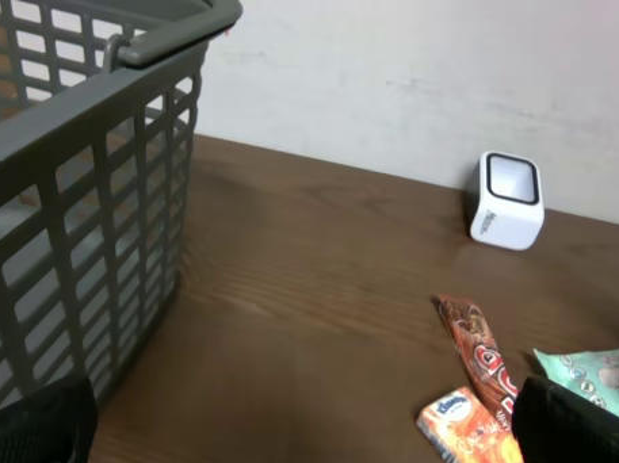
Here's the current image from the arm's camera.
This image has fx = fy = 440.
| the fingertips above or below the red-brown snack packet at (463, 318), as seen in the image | Below. |
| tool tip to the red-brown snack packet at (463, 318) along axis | 305 millimeters. |
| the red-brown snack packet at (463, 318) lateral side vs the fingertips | Right. |
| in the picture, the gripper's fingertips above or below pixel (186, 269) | Below. |
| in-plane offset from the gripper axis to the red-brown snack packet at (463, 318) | Right 167 millimeters, down 197 millimeters. |
